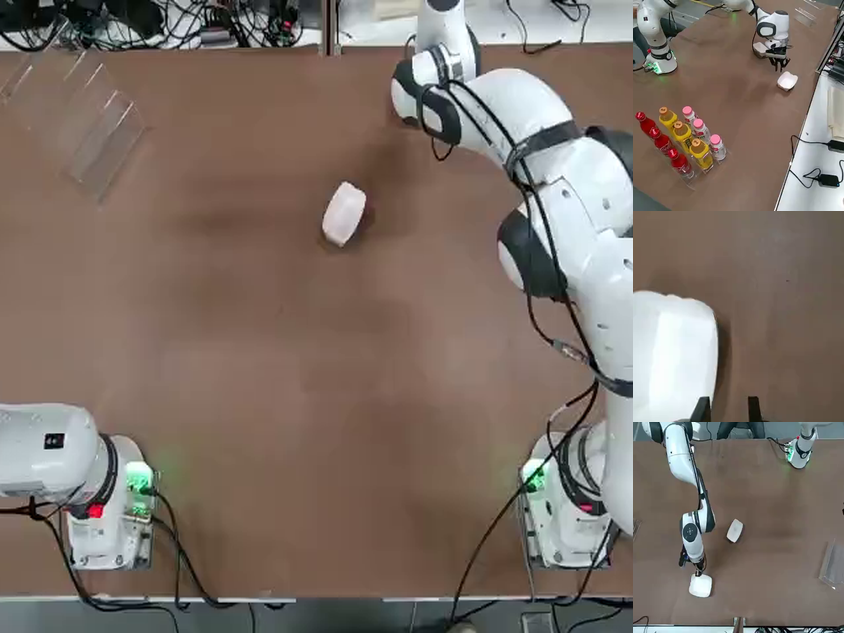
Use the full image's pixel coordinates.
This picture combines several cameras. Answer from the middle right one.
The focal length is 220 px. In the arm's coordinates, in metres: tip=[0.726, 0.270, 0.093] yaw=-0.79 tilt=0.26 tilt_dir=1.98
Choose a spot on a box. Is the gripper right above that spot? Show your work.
Box: at (665, 362)
Where the gripper would land: (752, 377)
Offset right in the image ≈ -0.101 m
Offset up in the image ≈ 0.014 m
Image right, in the arm's axes = (cos(yaw), sin(yaw)) = (cos(-0.79), sin(-0.79)) = (0.704, -0.710)
Image up, in the arm's axes = (-sin(yaw), cos(yaw)) = (0.710, 0.704)
Move = offset right × image right + offset up × image up = -0.101 × (0.704, -0.710) + 0.014 × (0.710, 0.704) = (-0.061, 0.082) m
Goal = tip + move = (0.726, 0.270) + (-0.061, 0.082) = (0.665, 0.352) m
Distance to move = √((-0.061)² + 0.082²) = 0.102 m
Lined up (within 0.02 m)? 0.102 ≥ 0.02, so no
